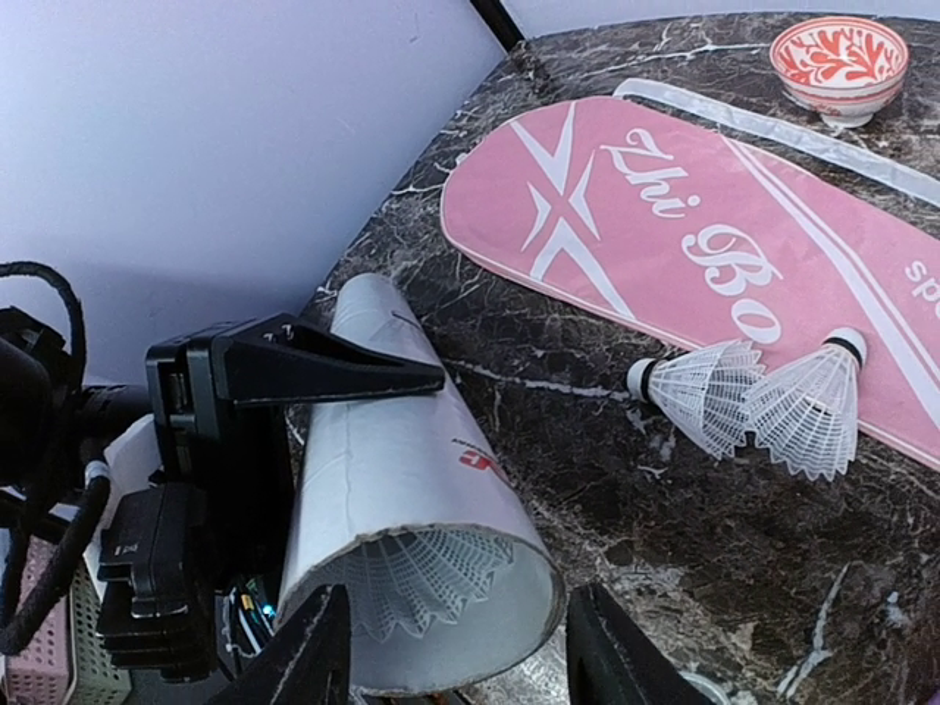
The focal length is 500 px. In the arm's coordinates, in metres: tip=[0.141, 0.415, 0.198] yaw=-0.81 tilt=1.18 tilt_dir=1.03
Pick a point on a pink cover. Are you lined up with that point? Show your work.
Pink cover: pixel (632, 213)
Going straight down, the gripper lands at: (540, 625)
Error right in the image: about 0.048 m
Error up in the image: about 0.301 m
Image right, in the arm's axes = (cos(yaw), sin(yaw)) = (cos(-0.81), sin(-0.81)) = (0.689, -0.724)
Image up, in the arm's axes = (-sin(yaw), cos(yaw)) = (0.724, 0.689)
Move = error right * image right + error up * image up = 0.048 * (0.689, -0.724) + 0.301 * (0.724, 0.689) = (0.251, 0.173) m
Goal = tip + move = (0.141, 0.415) + (0.251, 0.173) = (0.392, 0.588) m
Length of the move = sqrt(0.251^2 + 0.173^2) = 0.305 m
Lined up (within 0.02 m)? 0.305 >= 0.02, so no
